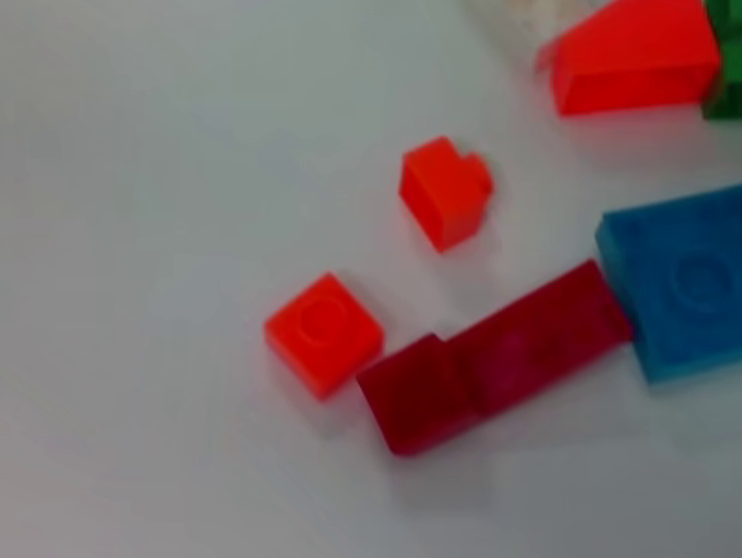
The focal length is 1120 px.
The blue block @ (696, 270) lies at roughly 21 centimetres from the camera.
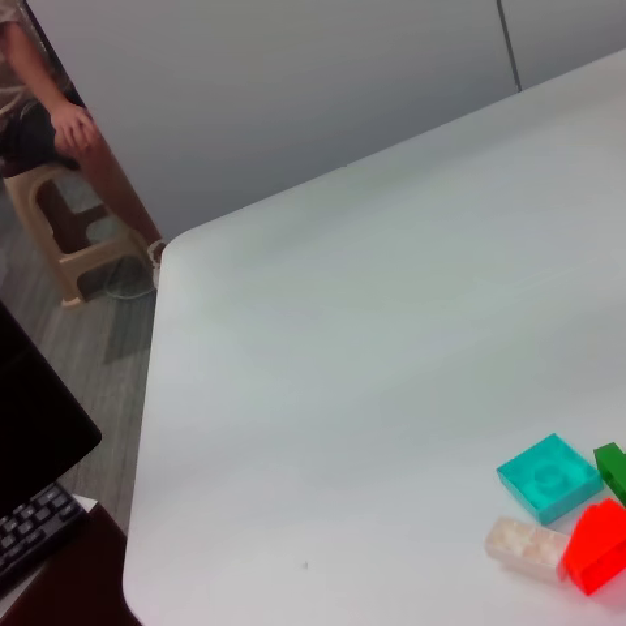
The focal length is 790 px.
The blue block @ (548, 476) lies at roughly 34 centimetres from the camera.
